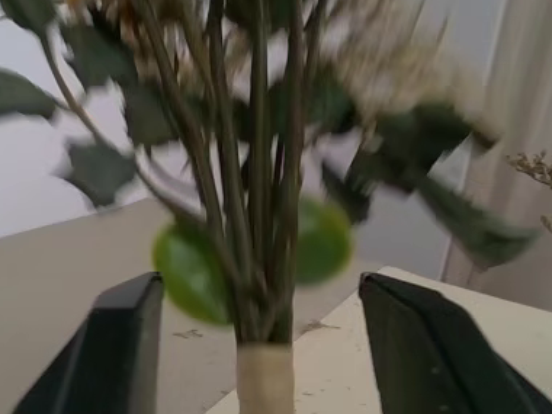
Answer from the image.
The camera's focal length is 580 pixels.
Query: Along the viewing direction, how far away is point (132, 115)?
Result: Point (132, 115) sits about 119mm away.
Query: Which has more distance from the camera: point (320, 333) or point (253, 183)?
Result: Point (320, 333), by depth.
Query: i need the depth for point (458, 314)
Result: Roughly 86mm from the viewpoint.
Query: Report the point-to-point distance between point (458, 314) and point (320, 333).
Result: Around 488mm.
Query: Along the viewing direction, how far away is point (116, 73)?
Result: I'd estimate 119mm.
